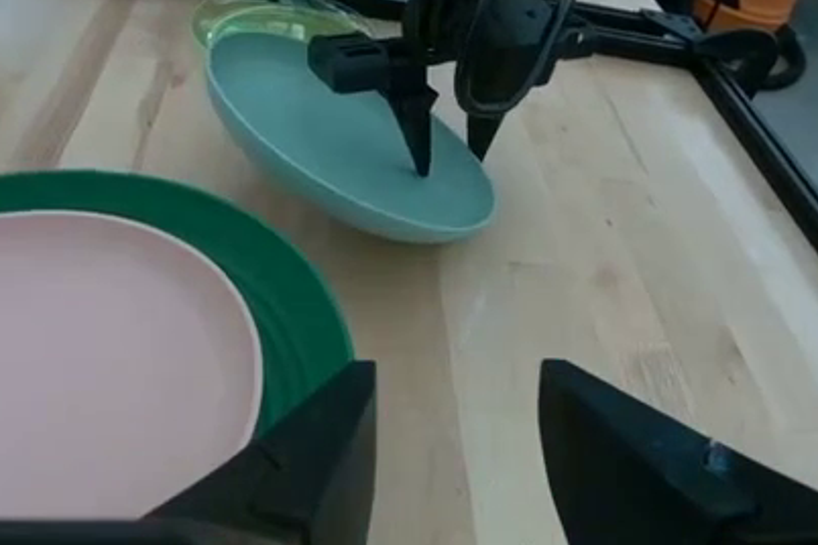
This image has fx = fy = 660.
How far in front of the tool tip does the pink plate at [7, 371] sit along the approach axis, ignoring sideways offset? 142 mm
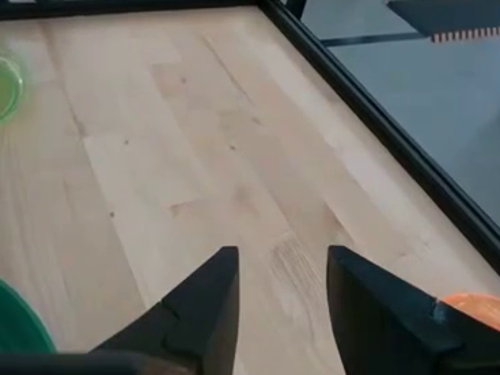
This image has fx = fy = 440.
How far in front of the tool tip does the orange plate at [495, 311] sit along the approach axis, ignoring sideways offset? 194 mm
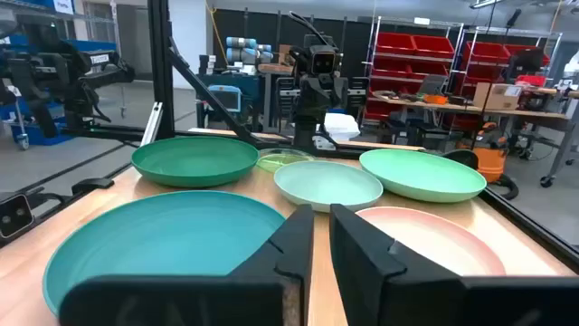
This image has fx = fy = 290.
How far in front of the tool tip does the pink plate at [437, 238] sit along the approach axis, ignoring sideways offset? 264 mm
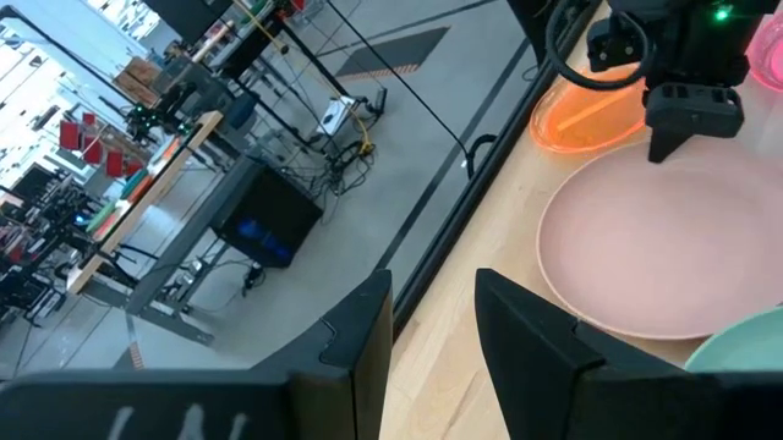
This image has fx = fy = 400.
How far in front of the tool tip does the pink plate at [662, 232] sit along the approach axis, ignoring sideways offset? 237 mm
